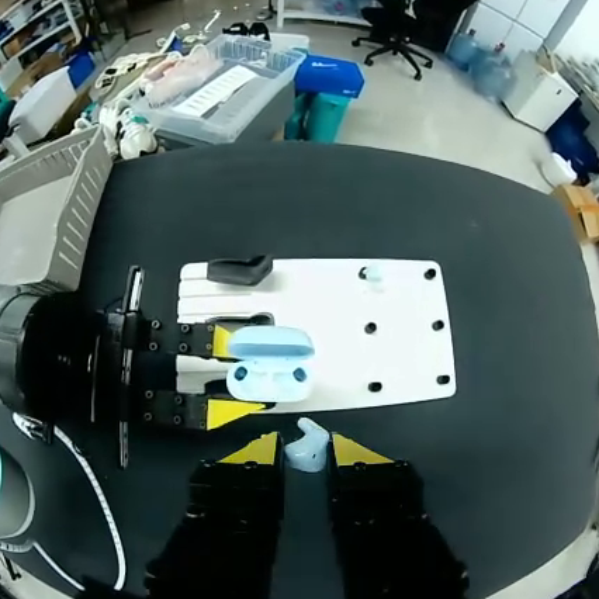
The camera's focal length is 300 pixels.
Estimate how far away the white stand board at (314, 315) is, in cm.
31.6
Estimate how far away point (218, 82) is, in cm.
52.1
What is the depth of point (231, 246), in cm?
32.1
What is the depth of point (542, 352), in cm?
32.5
